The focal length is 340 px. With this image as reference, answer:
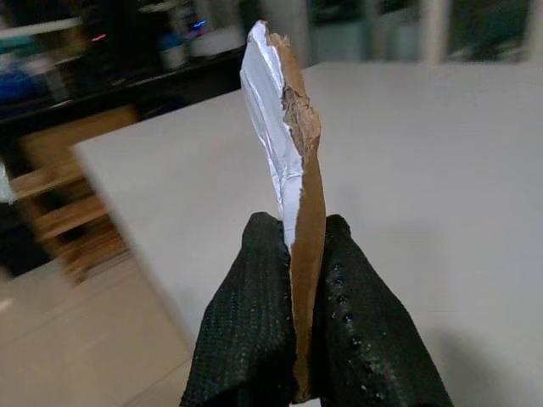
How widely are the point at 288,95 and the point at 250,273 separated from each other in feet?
0.147

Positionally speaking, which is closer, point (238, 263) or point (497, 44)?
point (238, 263)

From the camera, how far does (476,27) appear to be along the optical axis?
986 mm

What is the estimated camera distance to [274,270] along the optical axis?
0.065 metres

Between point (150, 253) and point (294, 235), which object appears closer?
point (294, 235)

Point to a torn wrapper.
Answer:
(285, 136)

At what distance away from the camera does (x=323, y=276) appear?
6.8 cm

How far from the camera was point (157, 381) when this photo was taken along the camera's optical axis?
96.0 centimetres

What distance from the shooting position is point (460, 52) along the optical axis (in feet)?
3.414

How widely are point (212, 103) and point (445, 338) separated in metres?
0.781

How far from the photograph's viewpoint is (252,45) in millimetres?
101

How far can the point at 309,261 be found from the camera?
0.068 m

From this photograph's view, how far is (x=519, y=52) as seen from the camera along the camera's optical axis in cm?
93.7

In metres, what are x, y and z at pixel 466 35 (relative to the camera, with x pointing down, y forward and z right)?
(-0.489, 1.012, 0.577)

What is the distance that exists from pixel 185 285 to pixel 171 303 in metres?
0.018

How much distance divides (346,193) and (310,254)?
28.0cm

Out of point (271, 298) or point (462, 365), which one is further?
point (462, 365)

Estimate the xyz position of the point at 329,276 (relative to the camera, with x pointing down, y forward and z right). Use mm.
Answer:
(15, 66, 11)
